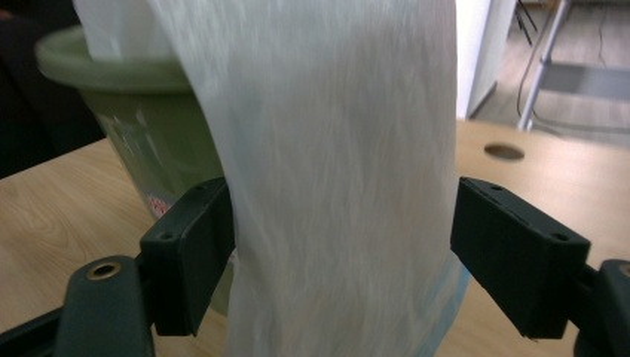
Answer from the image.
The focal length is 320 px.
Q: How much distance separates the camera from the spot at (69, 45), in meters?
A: approx. 0.188 m
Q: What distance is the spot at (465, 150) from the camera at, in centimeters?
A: approx. 44.0 cm
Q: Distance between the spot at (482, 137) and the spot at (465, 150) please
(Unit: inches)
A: approx. 2.1 in
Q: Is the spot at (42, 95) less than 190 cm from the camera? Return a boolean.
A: true
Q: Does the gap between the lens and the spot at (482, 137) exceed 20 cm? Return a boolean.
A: true
